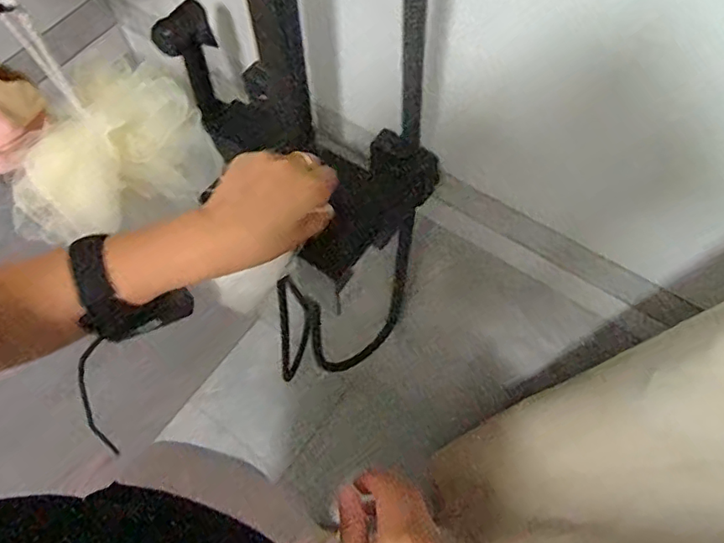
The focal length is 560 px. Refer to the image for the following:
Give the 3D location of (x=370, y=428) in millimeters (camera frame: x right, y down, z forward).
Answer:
(14, 278, 992)

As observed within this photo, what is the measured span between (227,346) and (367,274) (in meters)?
0.458

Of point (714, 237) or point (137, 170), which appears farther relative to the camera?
point (137, 170)

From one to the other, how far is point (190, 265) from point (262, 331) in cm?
103.6

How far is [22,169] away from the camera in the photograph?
1.517ft

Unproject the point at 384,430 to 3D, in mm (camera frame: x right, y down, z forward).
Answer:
(39, 275, 972)

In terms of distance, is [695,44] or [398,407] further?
[398,407]

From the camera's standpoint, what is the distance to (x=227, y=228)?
380mm

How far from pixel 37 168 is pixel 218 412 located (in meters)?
0.988

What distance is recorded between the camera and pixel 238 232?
381mm

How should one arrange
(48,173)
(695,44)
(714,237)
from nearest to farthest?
1. (695,44)
2. (714,237)
3. (48,173)

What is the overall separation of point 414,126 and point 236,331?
1070 mm

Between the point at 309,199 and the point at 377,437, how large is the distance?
2.219 feet

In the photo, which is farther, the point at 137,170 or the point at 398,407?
the point at 398,407

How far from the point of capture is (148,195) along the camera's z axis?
0.483 meters

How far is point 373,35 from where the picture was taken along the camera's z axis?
43.7cm

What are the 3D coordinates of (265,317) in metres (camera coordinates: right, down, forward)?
(-0.243, 0.116, 1.395)

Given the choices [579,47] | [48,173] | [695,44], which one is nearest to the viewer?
[695,44]

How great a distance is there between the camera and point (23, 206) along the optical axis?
1.560 ft

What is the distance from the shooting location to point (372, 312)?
3.754 ft

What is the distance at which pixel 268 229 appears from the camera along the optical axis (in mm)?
384

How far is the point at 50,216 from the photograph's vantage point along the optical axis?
0.479 m

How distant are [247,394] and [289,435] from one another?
0.491 feet
